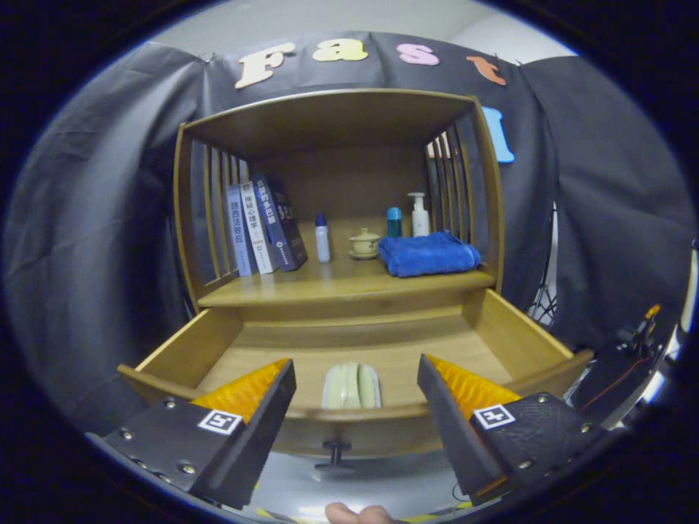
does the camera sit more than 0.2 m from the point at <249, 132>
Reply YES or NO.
YES
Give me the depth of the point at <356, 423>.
0.145 m
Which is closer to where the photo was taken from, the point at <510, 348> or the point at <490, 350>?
the point at <510, 348>
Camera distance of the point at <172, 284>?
0.651 m
